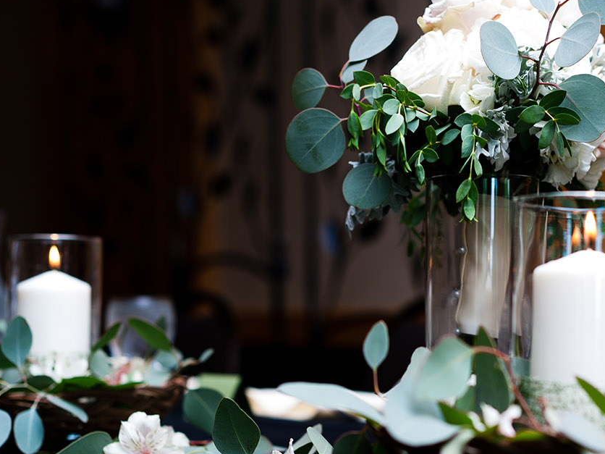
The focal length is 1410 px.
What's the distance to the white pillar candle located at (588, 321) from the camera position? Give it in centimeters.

93.8 cm

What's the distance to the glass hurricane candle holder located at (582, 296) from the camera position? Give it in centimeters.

93.9 cm

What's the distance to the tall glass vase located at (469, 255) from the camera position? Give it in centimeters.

112.1 cm

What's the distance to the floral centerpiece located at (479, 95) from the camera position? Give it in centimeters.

110.8 cm

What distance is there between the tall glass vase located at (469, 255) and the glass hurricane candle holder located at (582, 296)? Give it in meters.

0.196 m

